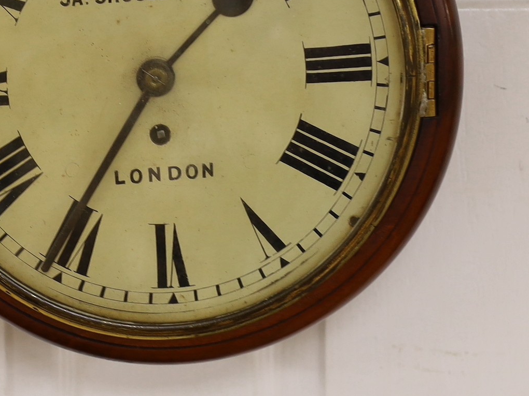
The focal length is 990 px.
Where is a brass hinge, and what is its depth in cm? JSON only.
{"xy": [429, 73], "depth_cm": 61.1}
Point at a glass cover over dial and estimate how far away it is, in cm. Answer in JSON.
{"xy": [156, 76], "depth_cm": 63.0}
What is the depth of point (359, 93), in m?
0.62
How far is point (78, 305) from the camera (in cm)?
63.5
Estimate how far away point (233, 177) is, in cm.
62.9
